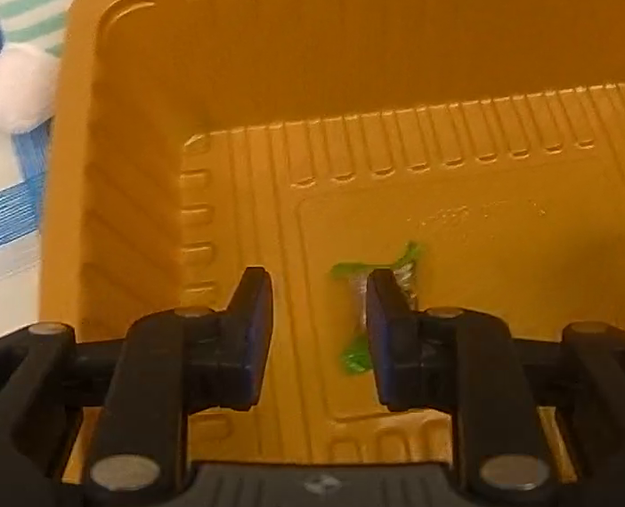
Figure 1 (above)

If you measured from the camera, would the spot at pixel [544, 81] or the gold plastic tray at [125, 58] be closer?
gold plastic tray at [125, 58]
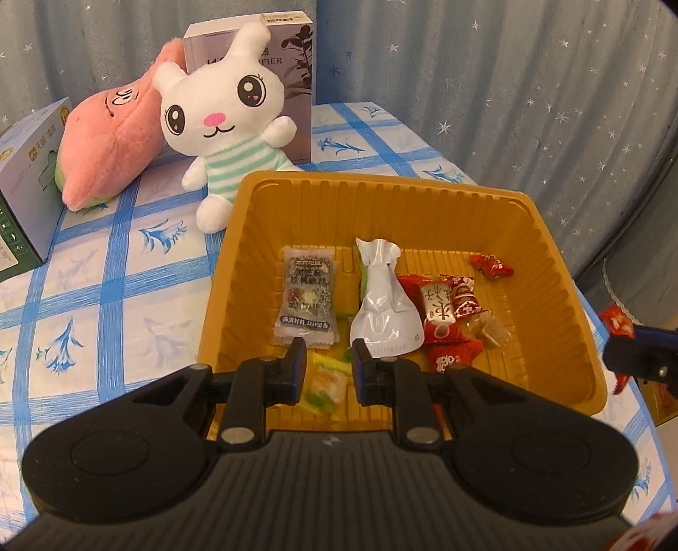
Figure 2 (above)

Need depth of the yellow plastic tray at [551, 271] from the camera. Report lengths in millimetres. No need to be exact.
221
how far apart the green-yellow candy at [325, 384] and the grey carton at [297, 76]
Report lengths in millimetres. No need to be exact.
301
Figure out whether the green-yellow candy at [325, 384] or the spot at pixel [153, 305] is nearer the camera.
green-yellow candy at [325, 384]
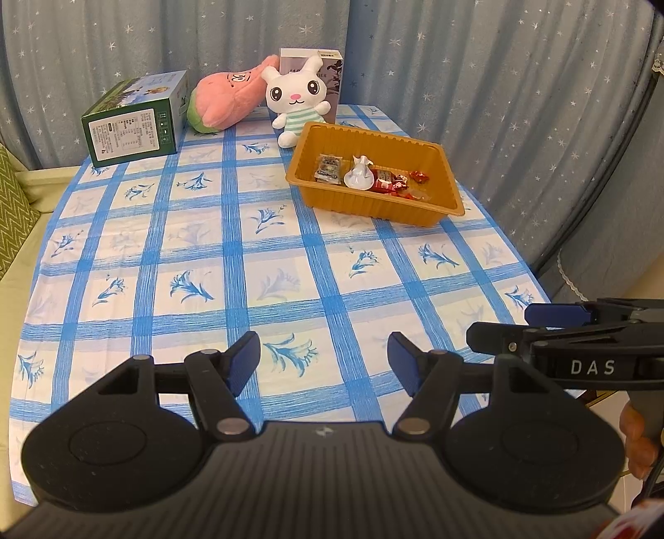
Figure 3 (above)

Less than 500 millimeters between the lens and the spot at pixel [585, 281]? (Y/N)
N
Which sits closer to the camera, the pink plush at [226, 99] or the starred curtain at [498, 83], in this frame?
pink plush
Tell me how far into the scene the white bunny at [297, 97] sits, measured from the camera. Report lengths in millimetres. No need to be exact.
542
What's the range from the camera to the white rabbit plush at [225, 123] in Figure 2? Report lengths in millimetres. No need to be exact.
240
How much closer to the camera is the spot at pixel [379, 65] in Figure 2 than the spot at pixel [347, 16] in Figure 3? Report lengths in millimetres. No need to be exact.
131
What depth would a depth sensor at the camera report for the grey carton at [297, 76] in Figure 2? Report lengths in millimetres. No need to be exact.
296
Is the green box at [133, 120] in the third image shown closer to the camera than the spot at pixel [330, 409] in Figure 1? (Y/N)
N
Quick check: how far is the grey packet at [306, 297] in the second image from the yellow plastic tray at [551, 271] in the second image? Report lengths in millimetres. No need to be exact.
205
